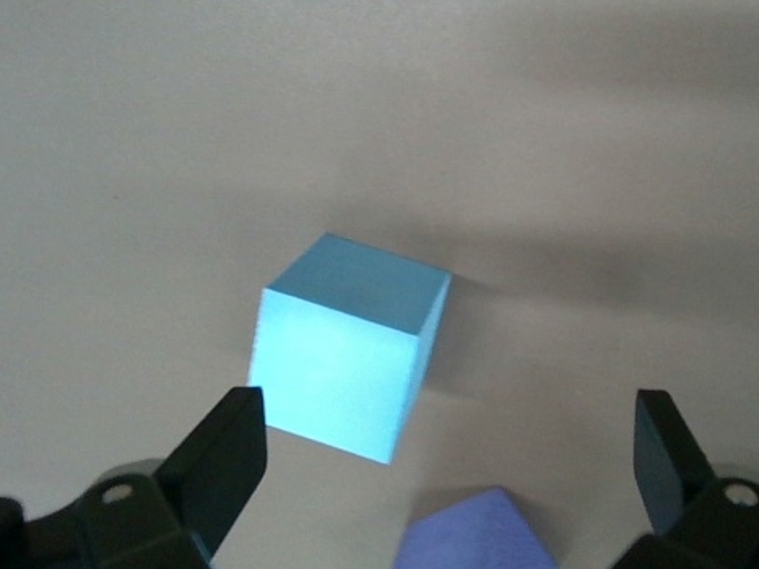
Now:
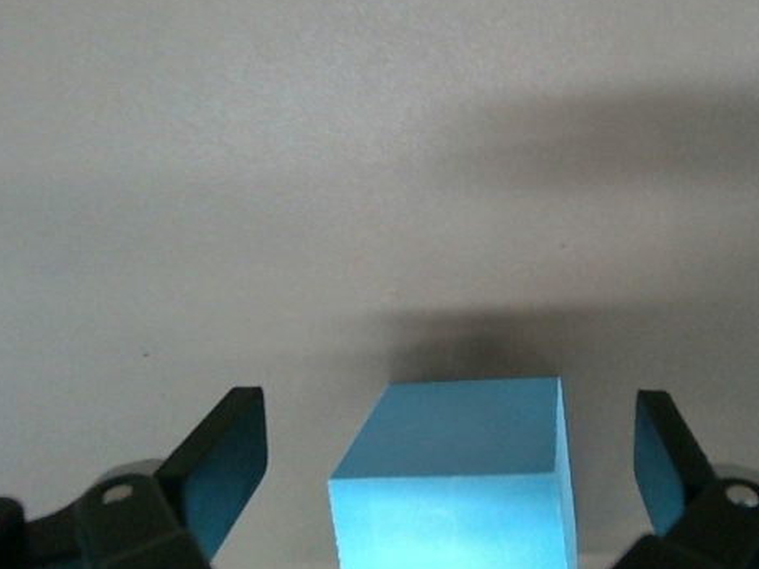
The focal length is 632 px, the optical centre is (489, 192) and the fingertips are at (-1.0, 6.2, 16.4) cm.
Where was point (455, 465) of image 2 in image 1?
[354, 308]
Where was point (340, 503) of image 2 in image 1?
[267, 307]
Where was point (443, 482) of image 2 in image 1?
[343, 317]
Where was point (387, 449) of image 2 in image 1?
[310, 279]
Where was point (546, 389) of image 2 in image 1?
[436, 278]
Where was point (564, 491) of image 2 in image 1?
[421, 350]
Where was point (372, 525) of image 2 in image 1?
[285, 331]
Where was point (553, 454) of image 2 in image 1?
[422, 323]
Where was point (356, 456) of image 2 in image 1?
[289, 277]
